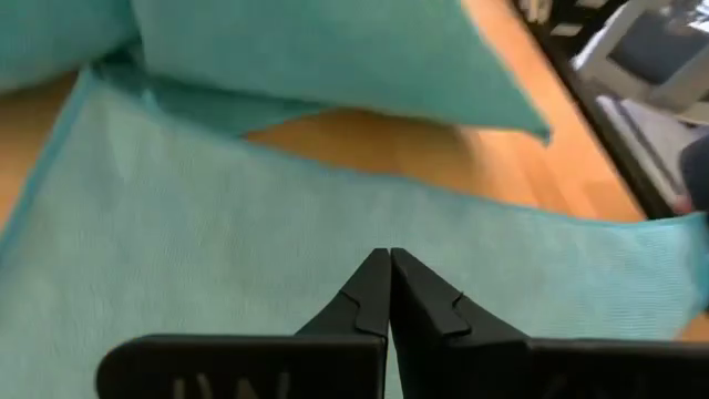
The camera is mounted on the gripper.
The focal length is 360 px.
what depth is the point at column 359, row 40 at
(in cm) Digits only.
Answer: 19
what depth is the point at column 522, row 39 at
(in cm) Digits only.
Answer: 35
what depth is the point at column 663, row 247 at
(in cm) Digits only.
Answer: 25
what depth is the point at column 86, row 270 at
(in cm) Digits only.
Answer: 15
